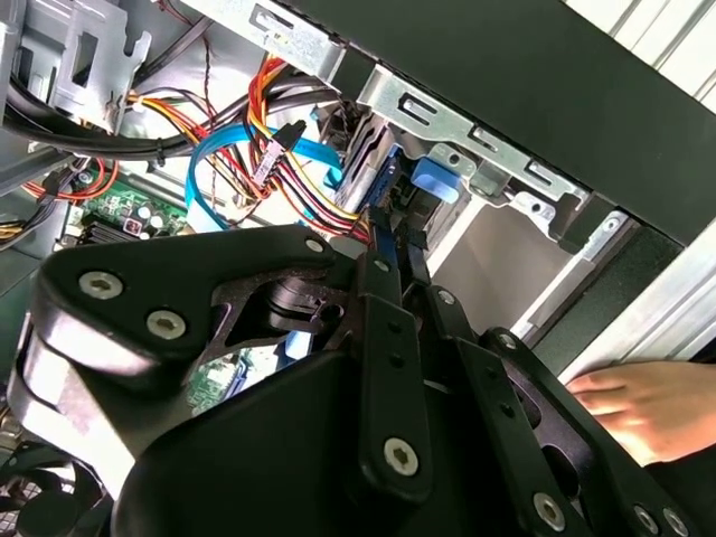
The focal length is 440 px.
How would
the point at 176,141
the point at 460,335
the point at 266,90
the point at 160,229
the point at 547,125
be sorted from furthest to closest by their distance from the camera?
the point at 160,229, the point at 176,141, the point at 266,90, the point at 547,125, the point at 460,335

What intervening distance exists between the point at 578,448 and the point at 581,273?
86mm

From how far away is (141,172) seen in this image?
1.004 ft

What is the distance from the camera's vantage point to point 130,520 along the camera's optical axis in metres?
0.050

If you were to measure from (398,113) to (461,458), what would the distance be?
98 millimetres

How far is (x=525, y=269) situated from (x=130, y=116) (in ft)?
0.863

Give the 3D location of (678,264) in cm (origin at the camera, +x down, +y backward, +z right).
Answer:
(-0.1, -35.8, 26.3)

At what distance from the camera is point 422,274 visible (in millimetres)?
137

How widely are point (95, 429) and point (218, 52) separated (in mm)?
267

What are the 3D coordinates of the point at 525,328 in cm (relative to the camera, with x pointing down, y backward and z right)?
(2.4, -17.4, 6.7)

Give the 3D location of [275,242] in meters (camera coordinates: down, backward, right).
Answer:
(-0.006, -0.103, -0.019)

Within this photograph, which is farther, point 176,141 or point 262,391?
point 176,141

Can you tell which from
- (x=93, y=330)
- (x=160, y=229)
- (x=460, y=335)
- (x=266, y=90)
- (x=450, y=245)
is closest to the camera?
(x=93, y=330)

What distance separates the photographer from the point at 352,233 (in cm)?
16.2

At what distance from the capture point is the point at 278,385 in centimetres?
7.6

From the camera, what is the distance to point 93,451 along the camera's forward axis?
0.221ft

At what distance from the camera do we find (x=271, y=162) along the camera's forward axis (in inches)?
5.93

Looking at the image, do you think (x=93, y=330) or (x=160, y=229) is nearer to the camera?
(x=93, y=330)

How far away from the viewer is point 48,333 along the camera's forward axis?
6.6 centimetres

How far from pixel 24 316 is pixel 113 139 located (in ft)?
0.681

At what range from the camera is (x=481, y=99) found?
0.128 m

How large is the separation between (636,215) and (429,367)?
3.75 inches

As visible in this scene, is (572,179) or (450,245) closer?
(572,179)
